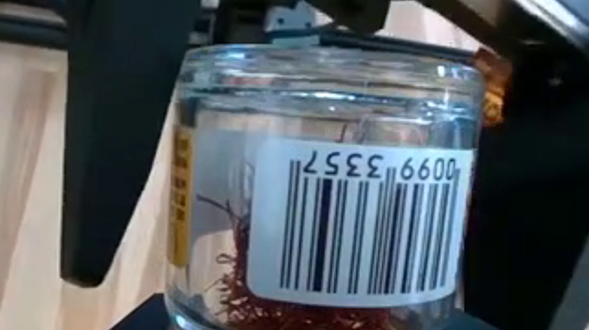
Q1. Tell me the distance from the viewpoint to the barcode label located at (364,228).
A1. Roughly 6.9cm

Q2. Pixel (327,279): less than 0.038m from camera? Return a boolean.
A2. False

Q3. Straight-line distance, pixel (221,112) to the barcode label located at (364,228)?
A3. Roughly 2.2cm

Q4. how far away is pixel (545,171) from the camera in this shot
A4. Roughly 13.3cm

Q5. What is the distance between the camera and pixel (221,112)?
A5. Roughly 7.2cm

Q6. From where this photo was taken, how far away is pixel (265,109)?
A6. Roughly 6.9cm

